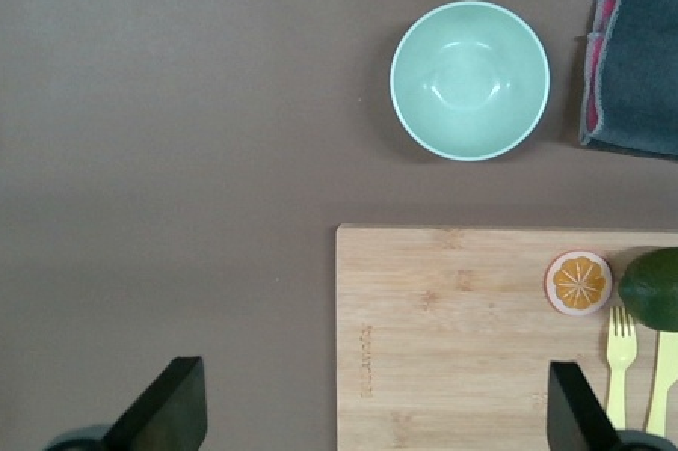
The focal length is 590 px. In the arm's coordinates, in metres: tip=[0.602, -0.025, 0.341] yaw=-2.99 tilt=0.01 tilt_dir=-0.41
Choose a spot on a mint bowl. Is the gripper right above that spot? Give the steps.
Mint bowl: pixel (470, 80)
Going straight down, the gripper lands at: (408, 189)
Offset right in the picture ≈ 0.053 m
Offset up in the picture ≈ 0.092 m
Picture right, in the arm's axes = (cos(yaw), sin(yaw)) = (cos(-2.99), sin(-2.99)) = (-0.989, -0.151)
Picture up, in the arm's axes = (-sin(yaw), cos(yaw)) = (0.151, -0.989)
Move = offset right × picture right + offset up × picture up = 0.053 × (-0.989, -0.151) + 0.092 × (0.151, -0.989) = (-0.039, -0.099) m
Goal = tip + move = (0.602, -0.025) + (-0.039, -0.099) = (0.563, -0.124) m
Length of the move = √((-0.039)² + (-0.099)²) = 0.106 m
Lined up (within 0.02 m)? 0.106 ≥ 0.02, so no
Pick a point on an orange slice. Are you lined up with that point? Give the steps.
Orange slice: pixel (579, 282)
Going straight down, the gripper lands at: (408, 189)
Offset right in the picture ≈ 0.145 m
Offset up in the picture ≈ -0.080 m
Picture right, in the arm's axes = (cos(yaw), sin(yaw)) = (cos(-2.99), sin(-2.99)) = (-0.989, -0.151)
Picture up, in the arm's axes = (-sin(yaw), cos(yaw)) = (0.151, -0.989)
Move = offset right × picture right + offset up × picture up = 0.145 × (-0.989, -0.151) + (-0.080) × (0.151, -0.989) = (-0.155, 0.057) m
Goal = tip + move = (0.602, -0.025) + (-0.155, 0.057) = (0.447, 0.032) m
Length of the move = √((-0.155)² + 0.057²) = 0.165 m
Lined up (within 0.02 m)? 0.165 ≥ 0.02, so no
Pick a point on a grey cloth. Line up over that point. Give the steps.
Grey cloth: pixel (659, 70)
Going straight down, the gripper lands at: (408, 189)
Offset right in the picture ≈ 0.205 m
Offset up in the picture ≈ 0.099 m
Picture right, in the arm's axes = (cos(yaw), sin(yaw)) = (cos(-2.99), sin(-2.99)) = (-0.989, -0.151)
Picture up, in the arm's axes = (-sin(yaw), cos(yaw)) = (0.151, -0.989)
Move = offset right × picture right + offset up × picture up = 0.205 × (-0.989, -0.151) + 0.099 × (0.151, -0.989) = (-0.188, -0.129) m
Goal = tip + move = (0.602, -0.025) + (-0.188, -0.129) = (0.414, -0.154) m
Length of the move = √((-0.188)² + (-0.129)²) = 0.228 m
Already lined up (within 0.02 m)? 0.228 ≥ 0.02, so no
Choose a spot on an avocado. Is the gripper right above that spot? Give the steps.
Avocado: pixel (677, 288)
Going straight down, the gripper lands at: (408, 189)
Offset right in the picture ≈ 0.206 m
Offset up in the picture ≈ -0.068 m
Picture right, in the arm's axes = (cos(yaw), sin(yaw)) = (cos(-2.99), sin(-2.99)) = (-0.989, -0.151)
Picture up, in the arm's axes = (-sin(yaw), cos(yaw)) = (0.151, -0.989)
Move = offset right × picture right + offset up × picture up = 0.206 × (-0.989, -0.151) + (-0.068) × (0.151, -0.989) = (-0.214, 0.036) m
Goal = tip + move = (0.602, -0.025) + (-0.214, 0.036) = (0.388, 0.011) m
Length of the move = √((-0.214)² + 0.036²) = 0.217 m
Lined up (within 0.02 m)? 0.217 ≥ 0.02, so no
